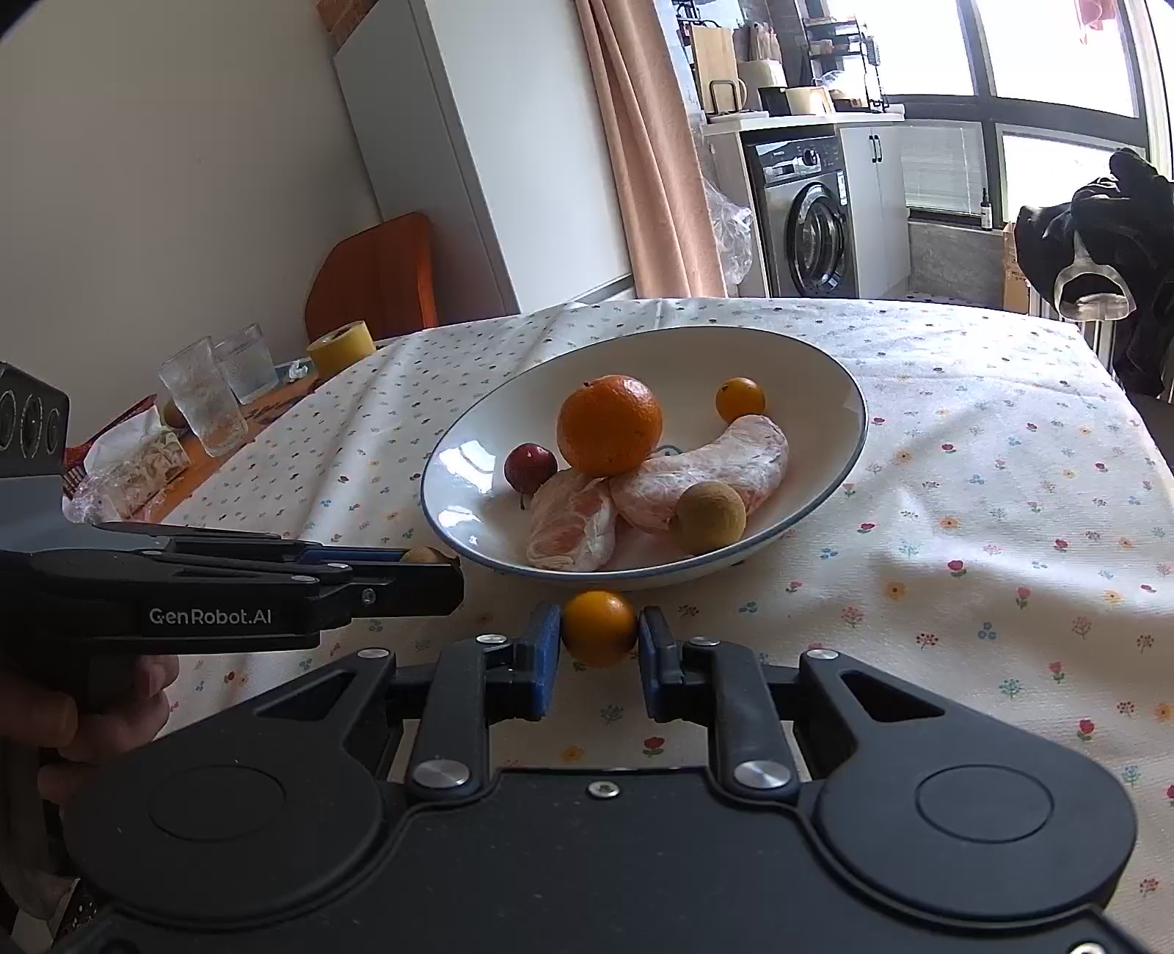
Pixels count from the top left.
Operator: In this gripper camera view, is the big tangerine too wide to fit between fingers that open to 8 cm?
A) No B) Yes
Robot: A)
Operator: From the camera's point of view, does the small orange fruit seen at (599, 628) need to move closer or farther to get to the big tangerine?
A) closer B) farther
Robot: B)
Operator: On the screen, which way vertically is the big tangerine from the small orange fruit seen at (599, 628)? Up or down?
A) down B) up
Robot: B)
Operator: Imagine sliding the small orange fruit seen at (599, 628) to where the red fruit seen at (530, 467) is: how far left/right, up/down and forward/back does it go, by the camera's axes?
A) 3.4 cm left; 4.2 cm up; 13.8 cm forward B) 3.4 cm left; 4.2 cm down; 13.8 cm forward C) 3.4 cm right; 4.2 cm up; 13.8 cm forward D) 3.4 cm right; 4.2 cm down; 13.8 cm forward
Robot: A)
